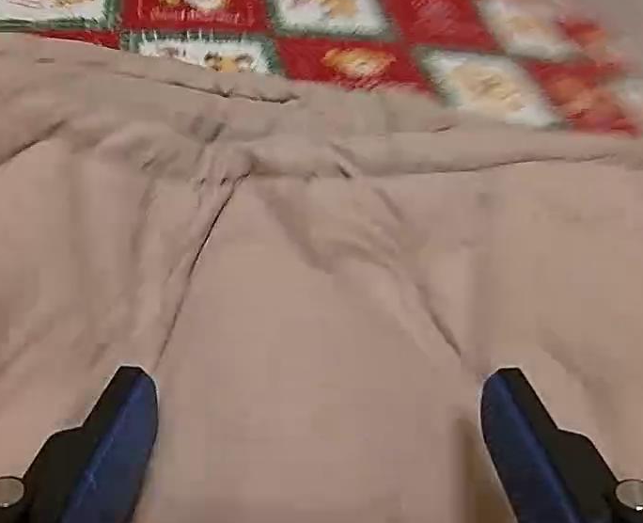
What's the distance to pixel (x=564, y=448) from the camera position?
~3.5 in.
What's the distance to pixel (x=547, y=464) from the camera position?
~3.4 in.
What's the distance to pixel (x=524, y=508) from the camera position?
~3.5 in.
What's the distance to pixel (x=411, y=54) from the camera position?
~13.7 in.
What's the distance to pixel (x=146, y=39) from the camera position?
~11.2 in.
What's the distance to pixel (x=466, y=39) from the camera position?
~15.2 in.
